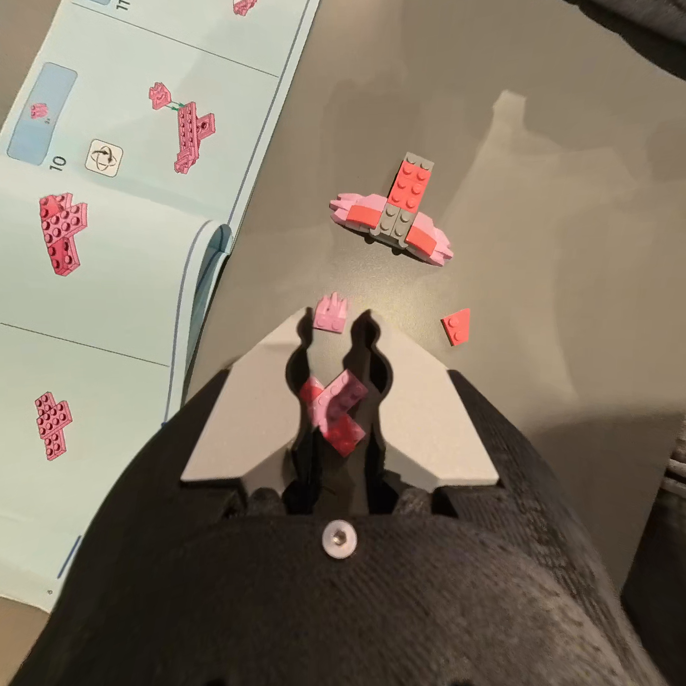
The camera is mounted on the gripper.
<question>Can you estimate how far the spot at <417, 158> is from the spot at <343, 45> (m)? Roughly is fine.</question>
<answer>~0.08 meters</answer>
<question>Roughly how far is the spot at <451, 211> from the spot at <224, 494> in the actual scene (m)? Roughly is fine.</question>
<answer>~0.17 meters</answer>
<question>What's the camera depth reading for the spot at <51, 417> (m)? Roughly is fine.</question>
<answer>~0.14 meters</answer>
<question>I'd like the distance from the camera to the spot at <343, 45>. Measure in m. Roughly is fine.</question>
<answer>~0.16 meters</answer>
<question>how far away is the spot at <451, 211> from the camera in this shot
Measure in m. Roughly is fine.</question>
<answer>~0.16 meters</answer>
<question>What is the Euclidean distance between the spot at <571, 141> and the spot at <165, 216> (m)? Roughly is fine.</question>
<answer>~0.22 meters</answer>
<question>At what distance from the camera does the spot at <571, 141> appear (m)? Roughly is fine.</question>
<answer>~0.17 meters</answer>
<question>Less than 0.3 meters between the lens and the spot at <417, 158>?</question>
<answer>Yes</answer>
